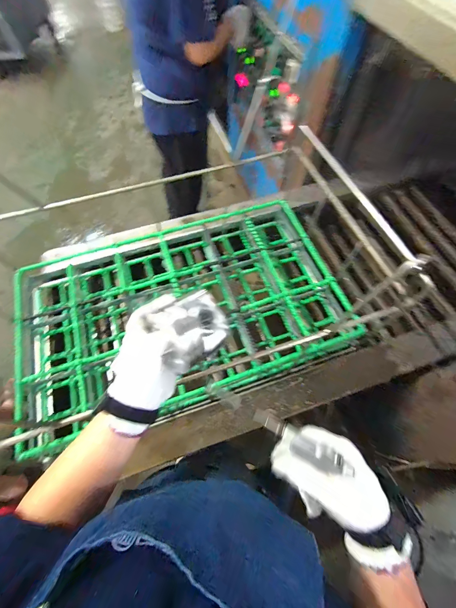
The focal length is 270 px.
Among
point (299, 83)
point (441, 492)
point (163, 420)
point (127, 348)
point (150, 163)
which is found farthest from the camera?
point (150, 163)

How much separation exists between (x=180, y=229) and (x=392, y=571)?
0.81 meters

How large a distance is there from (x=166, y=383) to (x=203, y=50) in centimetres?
109.6

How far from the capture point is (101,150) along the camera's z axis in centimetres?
222.7

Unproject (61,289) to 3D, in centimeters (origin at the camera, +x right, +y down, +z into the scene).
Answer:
(-48.9, -4.1, 79.4)

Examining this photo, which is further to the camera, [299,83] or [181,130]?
[181,130]

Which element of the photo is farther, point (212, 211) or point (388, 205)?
point (388, 205)

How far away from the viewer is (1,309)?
1023 millimetres

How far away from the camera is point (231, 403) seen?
640 mm

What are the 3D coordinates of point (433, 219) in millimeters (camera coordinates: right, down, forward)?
(758, -313, 1000)

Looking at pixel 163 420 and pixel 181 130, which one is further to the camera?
pixel 181 130

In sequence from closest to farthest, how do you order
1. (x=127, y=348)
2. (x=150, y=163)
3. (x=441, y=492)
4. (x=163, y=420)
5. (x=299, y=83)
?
(x=127, y=348)
(x=163, y=420)
(x=299, y=83)
(x=441, y=492)
(x=150, y=163)

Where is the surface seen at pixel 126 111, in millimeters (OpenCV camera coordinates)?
(-853, -1619, 2282)

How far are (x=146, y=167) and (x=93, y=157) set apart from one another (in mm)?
433

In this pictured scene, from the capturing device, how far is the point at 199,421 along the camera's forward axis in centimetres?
62.7

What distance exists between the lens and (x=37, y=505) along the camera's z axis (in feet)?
1.02

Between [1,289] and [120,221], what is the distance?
1.01 meters

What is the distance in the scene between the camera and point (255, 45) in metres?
1.02

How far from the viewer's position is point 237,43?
3.385ft

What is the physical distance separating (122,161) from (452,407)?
2.56m

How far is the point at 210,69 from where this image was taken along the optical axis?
3.406 ft

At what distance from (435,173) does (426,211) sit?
5.16 inches

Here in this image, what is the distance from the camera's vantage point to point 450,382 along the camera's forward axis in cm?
64.3
